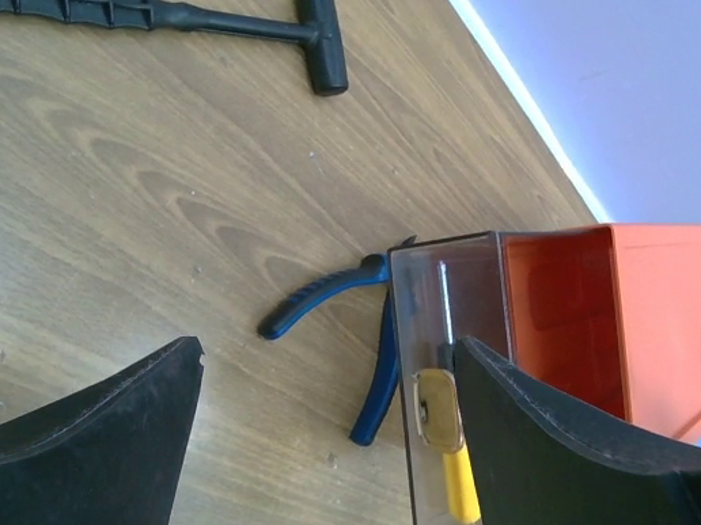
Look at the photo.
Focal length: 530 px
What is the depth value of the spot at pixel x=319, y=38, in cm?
Somewhere near 34.1 centimetres.
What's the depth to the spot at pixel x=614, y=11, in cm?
I'd estimate 46.9 centimetres.
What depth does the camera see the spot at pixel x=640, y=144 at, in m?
Depth: 0.581 metres.
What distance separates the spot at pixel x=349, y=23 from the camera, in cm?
I'd estimate 38.9 centimetres.
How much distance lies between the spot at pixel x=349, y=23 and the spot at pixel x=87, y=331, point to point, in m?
roughly 0.278 metres
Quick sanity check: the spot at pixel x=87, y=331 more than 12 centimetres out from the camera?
yes
